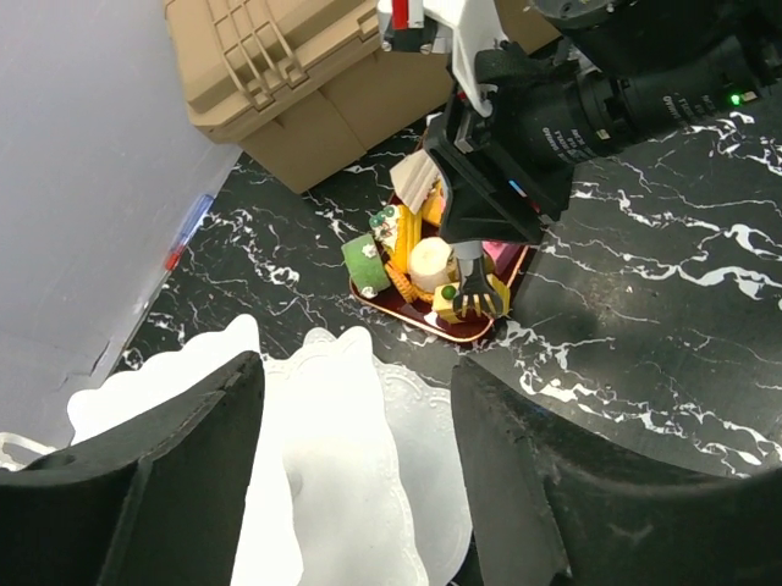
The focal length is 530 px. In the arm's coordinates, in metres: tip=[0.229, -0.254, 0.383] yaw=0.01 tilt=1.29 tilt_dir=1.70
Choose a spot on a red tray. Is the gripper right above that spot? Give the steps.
Red tray: pixel (464, 332)
Where the gripper would land: (522, 465)
Gap right in the image ≈ -0.040 m
Gap up in the image ≈ 0.125 m
Image right, in the arm's axes = (cos(yaw), sin(yaw)) = (cos(0.01), sin(0.01)) = (1.000, 0.010)
Image up, in the arm's axes = (-sin(yaw), cos(yaw)) = (-0.010, 1.000)
Move = gap right * image right + gap up * image up = -0.040 * (1.000, 0.010) + 0.125 * (-0.010, 1.000) = (-0.041, 0.125) m
Goal = tip + move = (0.229, -0.254) + (-0.041, 0.125) = (0.188, -0.129) m
Distance to move = sqrt((-0.041)^2 + 0.125^2) = 0.132 m
Lined up (within 0.02 m)? 0.132 >= 0.02, so no
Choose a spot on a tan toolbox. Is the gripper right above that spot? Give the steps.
Tan toolbox: pixel (298, 92)
Where the gripper would land: (522, 465)
Gap right in the image ≈ -0.150 m
Gap up in the image ≈ 0.336 m
Image right, in the arm's axes = (cos(yaw), sin(yaw)) = (cos(0.01), sin(0.01)) = (1.000, 0.010)
Image up, in the arm's axes = (-sin(yaw), cos(yaw)) = (-0.010, 1.000)
Move = gap right * image right + gap up * image up = -0.150 * (1.000, 0.010) + 0.336 * (-0.010, 1.000) = (-0.153, 0.335) m
Goal = tip + move = (0.229, -0.254) + (-0.153, 0.335) = (0.076, 0.081) m
Distance to move = sqrt((-0.153)^2 + 0.335^2) = 0.368 m
Lined up (within 0.02 m)? 0.368 >= 0.02, so no
